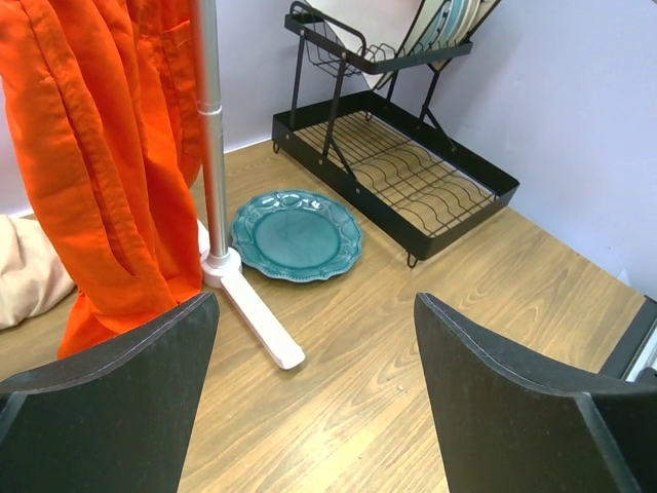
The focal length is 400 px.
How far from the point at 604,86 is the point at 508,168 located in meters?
0.214

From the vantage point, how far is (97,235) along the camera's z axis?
26.3cm

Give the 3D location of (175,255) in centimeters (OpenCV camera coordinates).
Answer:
(-18.2, 0.4, 46.8)

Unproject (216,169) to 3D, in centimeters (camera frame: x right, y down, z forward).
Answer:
(-12.6, -9.0, 44.1)

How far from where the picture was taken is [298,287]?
0.581 m

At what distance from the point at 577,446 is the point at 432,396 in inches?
2.93

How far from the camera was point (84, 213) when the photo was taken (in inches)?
9.77

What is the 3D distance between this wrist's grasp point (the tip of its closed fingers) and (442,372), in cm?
5.3

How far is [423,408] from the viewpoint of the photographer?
1.582 ft

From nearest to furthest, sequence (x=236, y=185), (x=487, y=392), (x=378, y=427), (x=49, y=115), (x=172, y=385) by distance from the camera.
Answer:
1. (x=487, y=392)
2. (x=172, y=385)
3. (x=49, y=115)
4. (x=378, y=427)
5. (x=236, y=185)

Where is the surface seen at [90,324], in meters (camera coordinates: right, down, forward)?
(-0.258, 0.078, 0.428)

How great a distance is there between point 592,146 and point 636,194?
108 mm

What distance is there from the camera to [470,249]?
0.696 m

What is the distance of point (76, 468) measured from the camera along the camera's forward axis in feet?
0.221

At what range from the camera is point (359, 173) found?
2.555 ft

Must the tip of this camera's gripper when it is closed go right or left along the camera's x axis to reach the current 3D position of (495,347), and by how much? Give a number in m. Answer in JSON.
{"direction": "right", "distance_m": 0.045}

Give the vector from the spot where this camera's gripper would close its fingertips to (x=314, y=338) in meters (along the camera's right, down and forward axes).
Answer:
(-0.015, 0.095, 0.378)

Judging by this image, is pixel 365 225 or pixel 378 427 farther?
pixel 365 225

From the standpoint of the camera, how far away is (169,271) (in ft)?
1.550

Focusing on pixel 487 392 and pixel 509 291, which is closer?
pixel 487 392

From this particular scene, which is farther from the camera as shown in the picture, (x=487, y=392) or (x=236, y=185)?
(x=236, y=185)

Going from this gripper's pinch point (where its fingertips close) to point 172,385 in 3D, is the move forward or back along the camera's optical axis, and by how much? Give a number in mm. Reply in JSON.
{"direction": "back", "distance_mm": 42}

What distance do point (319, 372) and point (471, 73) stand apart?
65.3cm

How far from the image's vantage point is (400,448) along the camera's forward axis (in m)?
0.446

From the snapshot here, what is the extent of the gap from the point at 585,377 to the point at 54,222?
28.6 centimetres

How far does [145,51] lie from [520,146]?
69.4 cm

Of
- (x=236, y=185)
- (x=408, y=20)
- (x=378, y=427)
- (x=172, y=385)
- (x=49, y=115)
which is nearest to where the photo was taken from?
(x=172, y=385)
